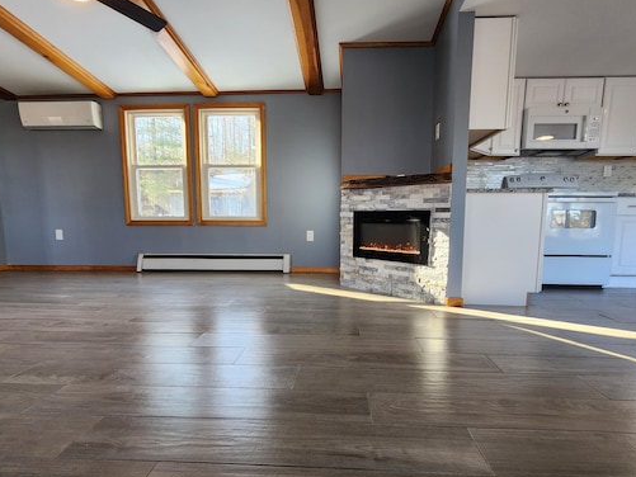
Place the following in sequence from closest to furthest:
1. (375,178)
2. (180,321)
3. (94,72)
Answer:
1. (180,321)
2. (375,178)
3. (94,72)

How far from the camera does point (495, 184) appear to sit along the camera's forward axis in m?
3.80

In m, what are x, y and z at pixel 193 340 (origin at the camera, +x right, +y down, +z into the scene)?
(-0.65, 0.54, 1.73)

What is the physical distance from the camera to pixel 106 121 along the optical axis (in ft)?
13.6

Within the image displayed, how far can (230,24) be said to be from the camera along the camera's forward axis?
2.91 meters

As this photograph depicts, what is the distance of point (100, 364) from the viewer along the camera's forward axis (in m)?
1.44

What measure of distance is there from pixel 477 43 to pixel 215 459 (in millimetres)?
2879

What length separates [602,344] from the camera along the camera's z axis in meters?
1.67

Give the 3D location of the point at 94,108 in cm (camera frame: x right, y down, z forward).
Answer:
(-258, -149, 401)

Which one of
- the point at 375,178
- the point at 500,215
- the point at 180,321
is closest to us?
the point at 180,321

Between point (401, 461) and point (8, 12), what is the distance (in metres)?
4.11

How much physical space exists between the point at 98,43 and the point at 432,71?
10.1 feet

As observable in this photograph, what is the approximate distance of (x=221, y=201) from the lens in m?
4.18

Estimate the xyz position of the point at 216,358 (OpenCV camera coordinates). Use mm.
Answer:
(-461, 552, 1500)

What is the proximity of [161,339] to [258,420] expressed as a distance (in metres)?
0.96

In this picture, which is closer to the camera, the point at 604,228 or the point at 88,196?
the point at 604,228

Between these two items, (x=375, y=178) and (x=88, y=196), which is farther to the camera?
(x=88, y=196)

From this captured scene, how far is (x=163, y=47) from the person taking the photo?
3082mm

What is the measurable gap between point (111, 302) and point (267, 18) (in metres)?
2.59

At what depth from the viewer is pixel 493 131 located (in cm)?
256

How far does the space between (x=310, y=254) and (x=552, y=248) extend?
254 cm

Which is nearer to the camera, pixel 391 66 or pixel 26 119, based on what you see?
pixel 391 66

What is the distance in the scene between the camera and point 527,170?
3.74m
